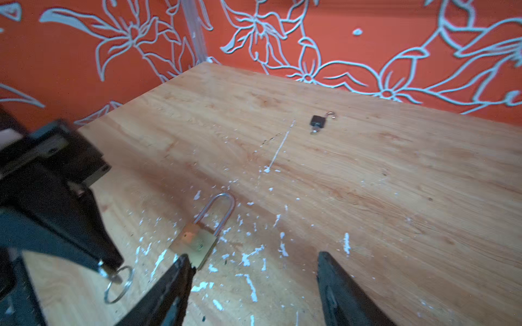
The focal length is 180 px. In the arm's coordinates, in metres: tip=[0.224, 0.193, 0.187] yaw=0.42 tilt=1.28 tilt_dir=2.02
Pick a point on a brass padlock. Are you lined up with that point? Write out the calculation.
Brass padlock: pixel (194, 242)
Spot straight below the gripper: (269, 318)
Error right in the picture: about -0.102 m
Error up in the picture: about 0.081 m
Picture right, in the arm's axes = (cos(yaw), sin(yaw)) = (cos(0.42), sin(0.42)) = (0.913, 0.408)
Picture up, in the arm's axes = (-sin(yaw), cos(yaw)) = (-0.408, 0.913)
Move = error right * picture right + error up * picture up = -0.102 * (0.913, 0.408) + 0.081 * (-0.408, 0.913) = (-0.126, 0.032) m
Target = tip + move = (0.224, 0.193) + (-0.126, 0.032) = (0.098, 0.225) m
Distance to move = sqrt((-0.126)^2 + 0.032^2) = 0.130 m
Lined up (within 0.02 m)? 0.130 >= 0.02, so no
